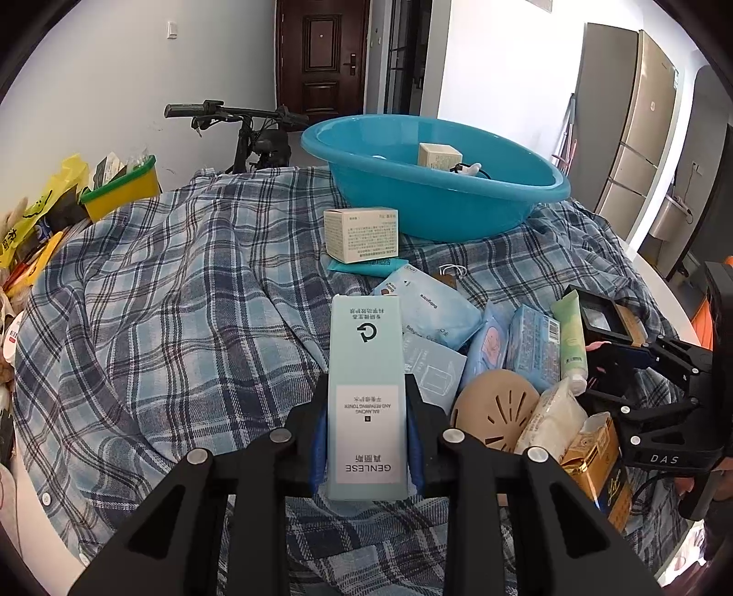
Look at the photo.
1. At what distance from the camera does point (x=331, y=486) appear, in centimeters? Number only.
8.1
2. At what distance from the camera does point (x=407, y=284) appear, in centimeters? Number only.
21.3
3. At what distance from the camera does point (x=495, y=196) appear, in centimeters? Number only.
19.5
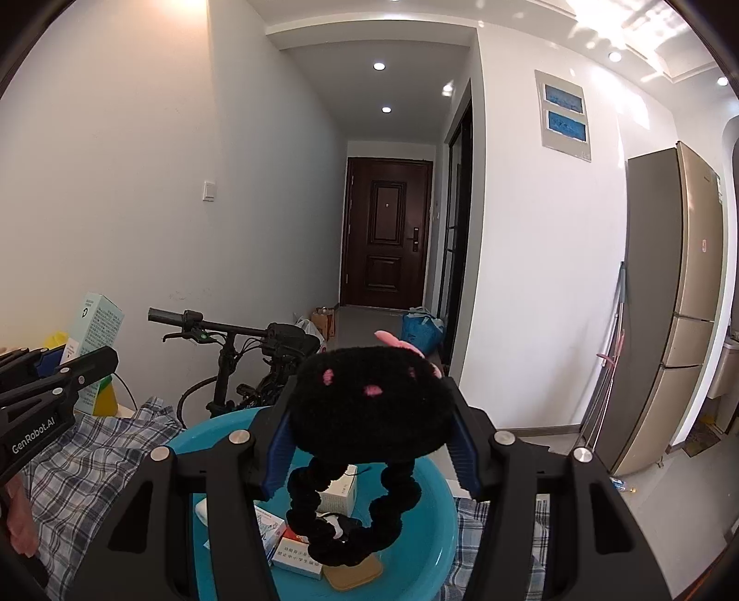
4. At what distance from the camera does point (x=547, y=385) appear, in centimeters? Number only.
137.0
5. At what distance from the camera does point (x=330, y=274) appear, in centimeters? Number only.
361.0
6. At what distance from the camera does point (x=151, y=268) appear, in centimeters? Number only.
82.7
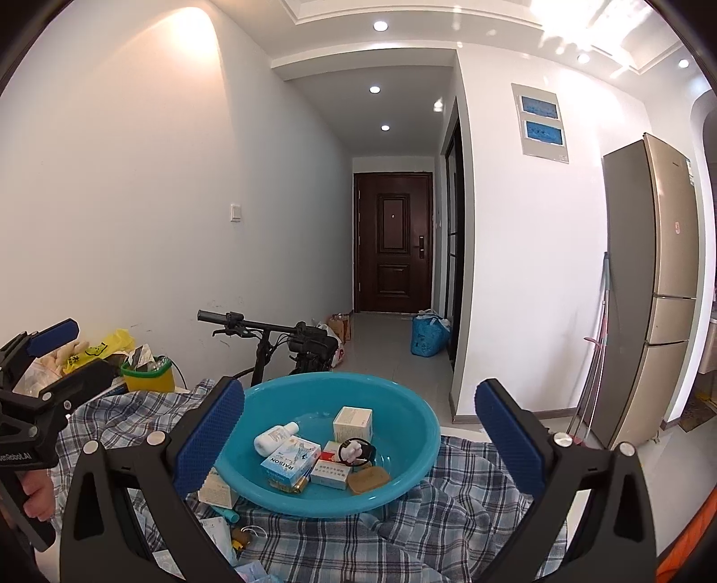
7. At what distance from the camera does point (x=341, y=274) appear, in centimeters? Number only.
365.6
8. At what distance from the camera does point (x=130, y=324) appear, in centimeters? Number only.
73.2
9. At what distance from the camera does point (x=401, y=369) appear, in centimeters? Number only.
243.2
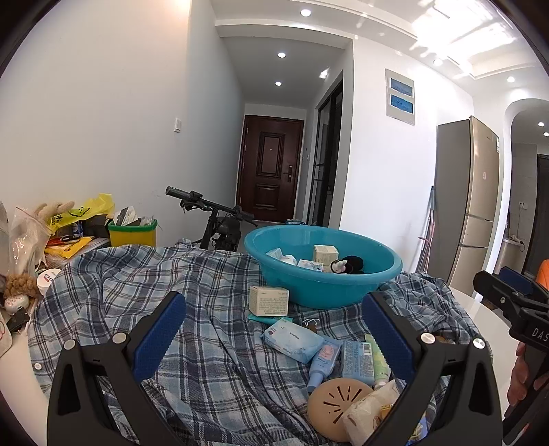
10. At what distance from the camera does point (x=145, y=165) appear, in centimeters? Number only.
93.8
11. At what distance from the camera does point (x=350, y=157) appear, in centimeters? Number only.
151.4
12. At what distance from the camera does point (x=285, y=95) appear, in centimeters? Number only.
323.6
